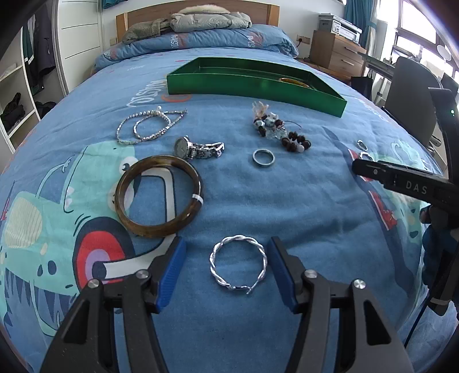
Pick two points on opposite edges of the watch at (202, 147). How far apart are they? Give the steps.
True span: about 4.9 cm
Endpoints: (174, 147), (224, 147)
Span in the image = 224 - 174 = 50 px
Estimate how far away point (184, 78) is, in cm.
22.6
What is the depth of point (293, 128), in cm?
19.1
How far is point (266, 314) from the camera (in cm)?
8.7
